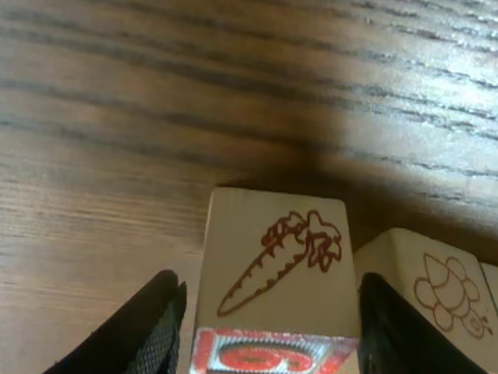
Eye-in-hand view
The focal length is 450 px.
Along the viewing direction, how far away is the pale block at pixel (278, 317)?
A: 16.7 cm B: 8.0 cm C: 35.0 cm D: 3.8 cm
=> B
